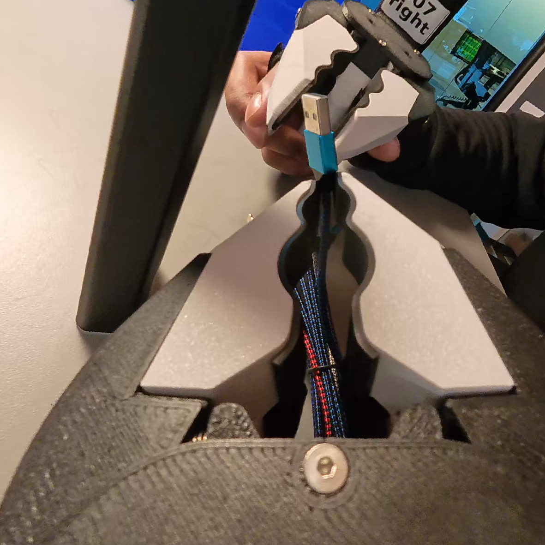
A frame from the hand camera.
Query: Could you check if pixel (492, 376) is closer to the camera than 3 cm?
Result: no
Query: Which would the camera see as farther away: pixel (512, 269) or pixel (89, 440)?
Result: pixel (512, 269)
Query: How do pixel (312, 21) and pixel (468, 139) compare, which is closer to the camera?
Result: pixel (312, 21)
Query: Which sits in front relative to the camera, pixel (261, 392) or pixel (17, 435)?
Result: pixel (261, 392)
